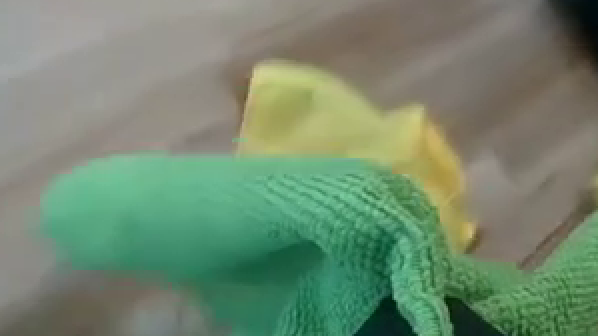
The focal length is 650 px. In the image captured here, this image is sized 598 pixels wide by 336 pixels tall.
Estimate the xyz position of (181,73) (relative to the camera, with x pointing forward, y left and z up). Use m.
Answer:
(0.484, 0.084, 0.067)

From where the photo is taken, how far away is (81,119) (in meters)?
0.447

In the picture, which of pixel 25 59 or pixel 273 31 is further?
pixel 273 31

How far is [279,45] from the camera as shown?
52.2cm

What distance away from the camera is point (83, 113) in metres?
0.449

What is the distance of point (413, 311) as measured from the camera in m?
0.093

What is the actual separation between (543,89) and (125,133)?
0.383 metres

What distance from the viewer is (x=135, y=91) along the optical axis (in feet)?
1.532

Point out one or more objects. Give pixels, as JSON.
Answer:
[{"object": "green towel", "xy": [323, 245]}]

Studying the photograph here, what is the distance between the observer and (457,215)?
47.3 cm

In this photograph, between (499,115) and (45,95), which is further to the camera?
(499,115)

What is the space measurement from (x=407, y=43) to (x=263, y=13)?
0.129 metres

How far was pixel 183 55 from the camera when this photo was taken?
1.607 feet

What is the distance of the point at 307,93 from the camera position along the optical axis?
488 millimetres

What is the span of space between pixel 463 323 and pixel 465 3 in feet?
1.856

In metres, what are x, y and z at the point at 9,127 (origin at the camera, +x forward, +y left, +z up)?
(0.430, 0.181, 0.025)

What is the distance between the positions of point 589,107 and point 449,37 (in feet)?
0.530

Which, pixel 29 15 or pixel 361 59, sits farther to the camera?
pixel 361 59
